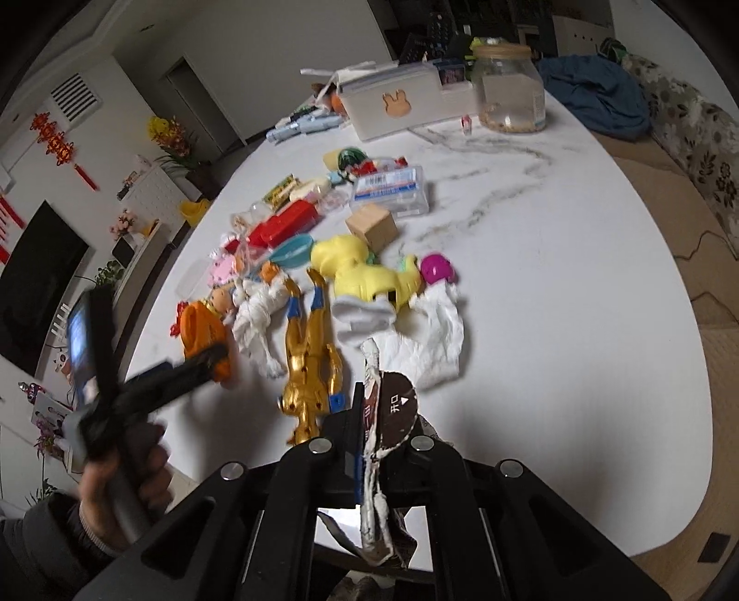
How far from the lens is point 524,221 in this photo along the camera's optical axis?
0.810 feet

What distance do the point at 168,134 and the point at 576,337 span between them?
3.293 meters

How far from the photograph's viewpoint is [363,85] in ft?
1.184

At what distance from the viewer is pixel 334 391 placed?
0.696 ft

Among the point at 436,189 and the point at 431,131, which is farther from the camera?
the point at 431,131

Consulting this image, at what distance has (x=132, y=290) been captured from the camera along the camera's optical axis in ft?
6.149

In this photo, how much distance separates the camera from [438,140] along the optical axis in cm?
37.2

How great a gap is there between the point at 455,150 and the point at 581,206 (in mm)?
198

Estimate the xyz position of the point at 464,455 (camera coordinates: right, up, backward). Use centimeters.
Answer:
(6.3, -9.1, -17.1)

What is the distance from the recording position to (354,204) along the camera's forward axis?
0.293 m

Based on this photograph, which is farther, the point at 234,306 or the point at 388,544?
the point at 234,306

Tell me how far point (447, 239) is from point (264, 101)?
13.061 feet

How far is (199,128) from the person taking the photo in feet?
9.302

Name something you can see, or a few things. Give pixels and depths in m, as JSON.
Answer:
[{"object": "crumpled brown snack wrapper", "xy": [386, 416], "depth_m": 0.090}, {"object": "white marble worktop", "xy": [578, 286], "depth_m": 0.197}, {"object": "yellow duck toy", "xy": [365, 272], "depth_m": 0.218}]

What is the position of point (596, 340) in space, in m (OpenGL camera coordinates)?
(0.176, -0.016, -0.171)

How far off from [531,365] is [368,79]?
1.737ft

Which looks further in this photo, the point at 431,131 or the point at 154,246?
the point at 154,246

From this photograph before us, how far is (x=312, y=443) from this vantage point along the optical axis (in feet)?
0.263
